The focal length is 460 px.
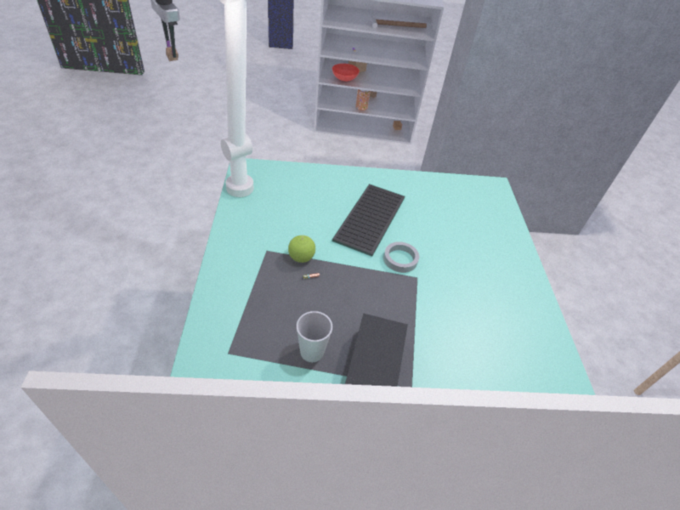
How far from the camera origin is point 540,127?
6.477 ft

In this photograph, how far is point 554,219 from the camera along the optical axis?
2.363m

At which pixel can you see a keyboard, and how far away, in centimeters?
[369, 219], 141.1 centimeters

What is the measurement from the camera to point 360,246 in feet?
4.362

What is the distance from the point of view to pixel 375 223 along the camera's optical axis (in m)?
1.400

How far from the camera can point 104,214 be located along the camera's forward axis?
87.75 inches

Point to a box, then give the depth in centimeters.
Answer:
(377, 353), 102.1 centimeters

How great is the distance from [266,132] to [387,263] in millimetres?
1833

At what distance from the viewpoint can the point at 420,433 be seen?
1.923 ft

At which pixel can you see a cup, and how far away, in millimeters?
(314,331), 1082 millimeters

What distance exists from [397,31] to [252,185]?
1.512 meters

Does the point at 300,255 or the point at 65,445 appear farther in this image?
the point at 65,445

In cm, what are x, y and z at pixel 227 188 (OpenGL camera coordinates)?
(-35.5, 21.0, -144.5)

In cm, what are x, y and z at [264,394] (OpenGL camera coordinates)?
(-8.5, -15.7, -51.6)

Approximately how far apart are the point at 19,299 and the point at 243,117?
1312 millimetres

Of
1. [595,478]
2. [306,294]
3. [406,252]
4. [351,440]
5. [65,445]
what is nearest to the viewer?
[351,440]

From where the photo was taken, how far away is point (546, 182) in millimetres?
2187

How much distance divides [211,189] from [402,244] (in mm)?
1428

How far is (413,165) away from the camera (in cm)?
275.0

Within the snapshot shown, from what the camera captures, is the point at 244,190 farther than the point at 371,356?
Yes
